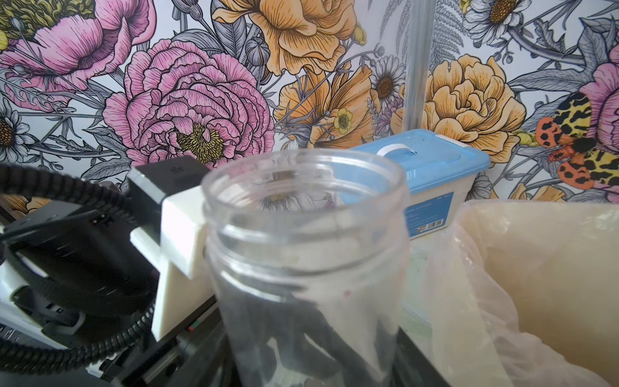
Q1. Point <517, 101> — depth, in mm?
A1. 423 mm

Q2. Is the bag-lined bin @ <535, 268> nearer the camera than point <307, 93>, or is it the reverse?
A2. The bag-lined bin @ <535, 268>

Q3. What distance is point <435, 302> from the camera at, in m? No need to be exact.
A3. 0.21 m

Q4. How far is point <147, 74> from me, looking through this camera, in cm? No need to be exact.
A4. 41 cm

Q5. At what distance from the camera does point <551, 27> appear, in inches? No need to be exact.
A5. 14 in

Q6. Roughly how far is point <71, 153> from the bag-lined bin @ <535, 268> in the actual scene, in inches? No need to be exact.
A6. 30 in

